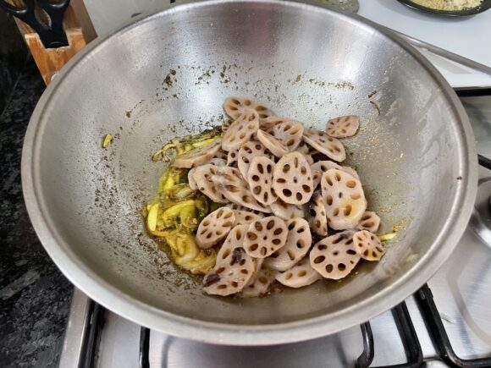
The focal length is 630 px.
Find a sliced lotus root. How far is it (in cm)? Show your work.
Location: (230, 266)
Edge pixels: (219, 294), (246, 225)
Span in the image = √((246 − 219)² + (294 − 225)²) = 74 px
Physical span ≈ 6.5 cm
Depth = focal length × physical span / span in the image = 630 × 6.5 / 74 = 55.3 cm
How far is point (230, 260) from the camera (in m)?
0.557
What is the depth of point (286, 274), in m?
0.556
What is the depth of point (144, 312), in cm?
45.6
